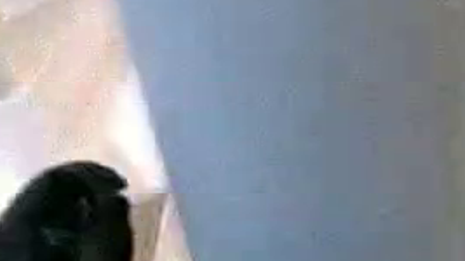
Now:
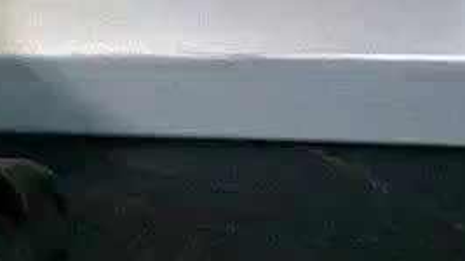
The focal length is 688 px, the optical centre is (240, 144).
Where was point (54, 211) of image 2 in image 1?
on the gripper
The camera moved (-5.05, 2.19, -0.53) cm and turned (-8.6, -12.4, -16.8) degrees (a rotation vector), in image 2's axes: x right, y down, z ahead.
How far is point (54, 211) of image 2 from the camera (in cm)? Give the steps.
Match in image 1: it moves with the camera, so can't triangulate
Depth: about 9.0 cm
